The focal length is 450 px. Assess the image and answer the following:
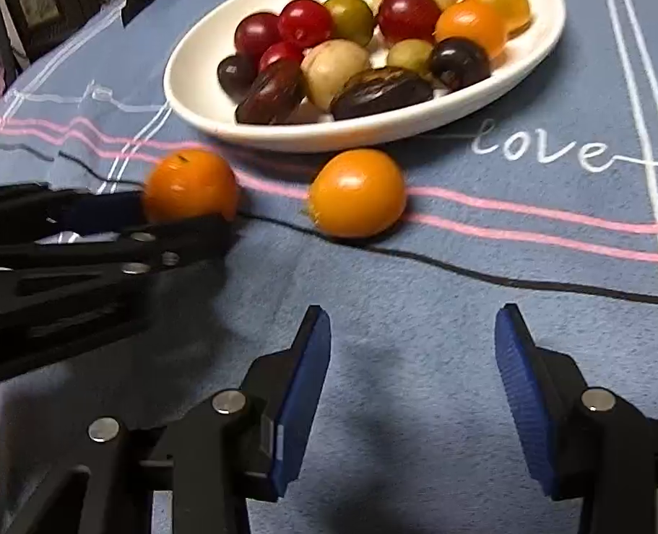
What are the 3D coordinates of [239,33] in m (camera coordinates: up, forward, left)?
(0.143, 0.248, 0.062)

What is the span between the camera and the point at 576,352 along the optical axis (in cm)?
12.6

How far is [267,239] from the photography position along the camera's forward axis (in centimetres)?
19.5

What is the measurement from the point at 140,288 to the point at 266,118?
4.35 inches

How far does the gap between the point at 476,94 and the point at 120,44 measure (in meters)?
0.435

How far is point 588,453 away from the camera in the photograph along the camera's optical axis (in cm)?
6.5

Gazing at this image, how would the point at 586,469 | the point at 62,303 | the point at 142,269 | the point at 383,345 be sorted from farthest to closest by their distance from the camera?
the point at 383,345 → the point at 142,269 → the point at 62,303 → the point at 586,469

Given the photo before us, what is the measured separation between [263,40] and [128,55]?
0.229 metres

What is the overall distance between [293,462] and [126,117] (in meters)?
0.308

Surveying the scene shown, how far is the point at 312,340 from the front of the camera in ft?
0.359

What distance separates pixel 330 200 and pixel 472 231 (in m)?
0.056

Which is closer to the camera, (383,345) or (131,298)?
(131,298)

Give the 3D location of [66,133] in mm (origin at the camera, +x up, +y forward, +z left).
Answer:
(103, 324, 233)

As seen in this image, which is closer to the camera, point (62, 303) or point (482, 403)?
point (62, 303)

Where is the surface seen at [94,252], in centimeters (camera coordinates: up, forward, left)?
(0.2, 12.2, 7.2)

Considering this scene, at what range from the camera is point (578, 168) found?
163mm

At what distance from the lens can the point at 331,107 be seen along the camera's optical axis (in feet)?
0.644

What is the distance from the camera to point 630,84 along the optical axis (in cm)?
17.8

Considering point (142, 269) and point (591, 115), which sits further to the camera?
point (591, 115)

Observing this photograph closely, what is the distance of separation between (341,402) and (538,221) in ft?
0.329

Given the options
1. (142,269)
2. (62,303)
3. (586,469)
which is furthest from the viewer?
(142,269)

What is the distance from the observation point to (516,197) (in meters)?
0.167

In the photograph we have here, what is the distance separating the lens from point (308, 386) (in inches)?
4.01
